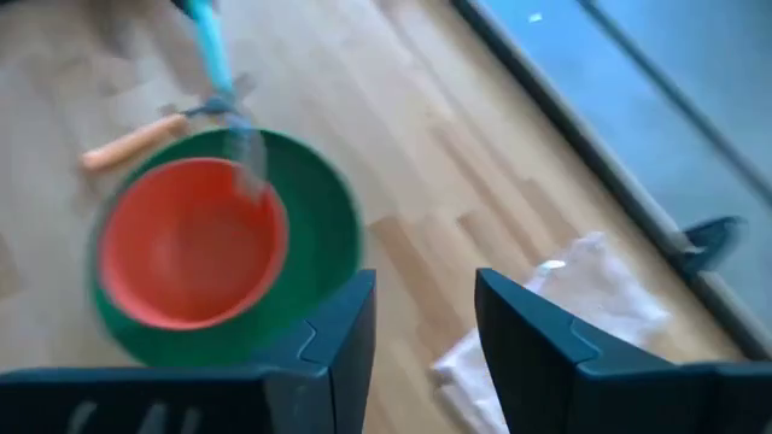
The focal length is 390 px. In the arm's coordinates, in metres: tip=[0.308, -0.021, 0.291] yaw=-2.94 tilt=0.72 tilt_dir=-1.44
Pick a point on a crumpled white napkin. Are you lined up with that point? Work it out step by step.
Crumpled white napkin: at (606, 293)
Where the gripper would land if lowered vertically: (385, 344)
Offset right in the picture ~ 0.243 m
Offset up in the picture ~ 0.055 m
Picture right, in the arm's axes = (cos(yaw), sin(yaw)) = (cos(-2.94), sin(-2.94)) = (-0.980, -0.200)
Picture up, in the arm's axes = (-sin(yaw), cos(yaw)) = (0.200, -0.980)
Move = offset right * picture right + offset up * picture up = 0.243 * (-0.980, -0.200) + 0.055 * (0.200, -0.980) = (-0.227, -0.103) m
Goal = tip + move = (0.308, -0.021) + (-0.227, -0.103) = (0.081, -0.124) m
Length of the move = sqrt((-0.227)**2 + (-0.103)**2) = 0.249 m
Lined up (within 0.02 m)? 0.249 >= 0.02, so no
